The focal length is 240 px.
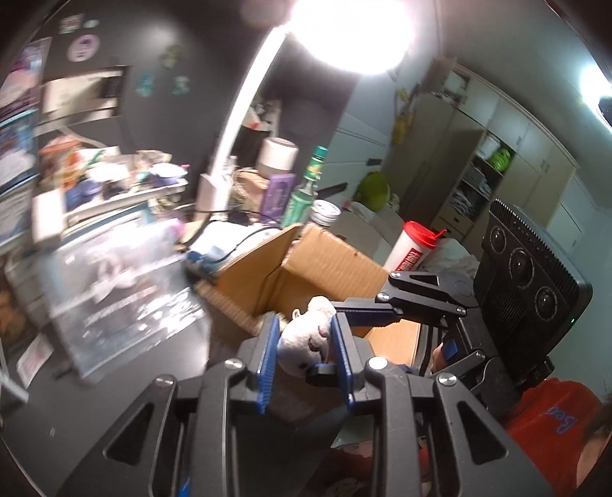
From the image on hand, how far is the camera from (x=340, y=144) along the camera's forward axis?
0.893 m

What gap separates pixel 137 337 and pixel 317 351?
0.280 m

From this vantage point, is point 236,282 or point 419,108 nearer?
point 236,282

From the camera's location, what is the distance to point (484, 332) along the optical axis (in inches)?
4.75

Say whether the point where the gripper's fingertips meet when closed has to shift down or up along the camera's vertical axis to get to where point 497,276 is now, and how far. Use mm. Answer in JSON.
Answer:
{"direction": "up", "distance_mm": 23}

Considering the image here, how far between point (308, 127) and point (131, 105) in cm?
43.1

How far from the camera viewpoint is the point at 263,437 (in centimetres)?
23.0

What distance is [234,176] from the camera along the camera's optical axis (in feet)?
1.750

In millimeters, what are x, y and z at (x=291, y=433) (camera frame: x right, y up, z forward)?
(-18, -231, 245)

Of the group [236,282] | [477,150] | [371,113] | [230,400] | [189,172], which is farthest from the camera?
[477,150]

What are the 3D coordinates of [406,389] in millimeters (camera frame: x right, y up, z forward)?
(34, -44, 64)

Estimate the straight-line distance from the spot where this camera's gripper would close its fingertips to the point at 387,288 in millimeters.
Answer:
68

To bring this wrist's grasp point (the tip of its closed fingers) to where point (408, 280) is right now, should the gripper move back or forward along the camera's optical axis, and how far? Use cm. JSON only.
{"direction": "forward", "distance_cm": 3.2}

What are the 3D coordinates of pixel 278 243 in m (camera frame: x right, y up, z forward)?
(-0.030, 0.017, 0.266)

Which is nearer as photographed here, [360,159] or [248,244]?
[248,244]

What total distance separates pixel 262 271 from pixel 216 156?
255 millimetres

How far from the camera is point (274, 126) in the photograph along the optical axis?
564 millimetres

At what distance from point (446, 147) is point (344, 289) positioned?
8.575 ft

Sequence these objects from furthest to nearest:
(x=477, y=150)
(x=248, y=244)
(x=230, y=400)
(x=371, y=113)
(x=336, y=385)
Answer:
(x=477, y=150) > (x=371, y=113) > (x=248, y=244) > (x=336, y=385) > (x=230, y=400)

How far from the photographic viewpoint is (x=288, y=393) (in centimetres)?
20.4

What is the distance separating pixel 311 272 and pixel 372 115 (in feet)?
4.231

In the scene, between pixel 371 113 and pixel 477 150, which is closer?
pixel 371 113

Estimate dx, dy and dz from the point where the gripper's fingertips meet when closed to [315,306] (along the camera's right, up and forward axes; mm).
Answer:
(6, 7, 2)

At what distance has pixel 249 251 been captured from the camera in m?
0.214

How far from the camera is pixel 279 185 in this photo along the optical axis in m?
0.556

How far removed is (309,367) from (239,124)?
40.0cm

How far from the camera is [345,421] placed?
0.279 metres
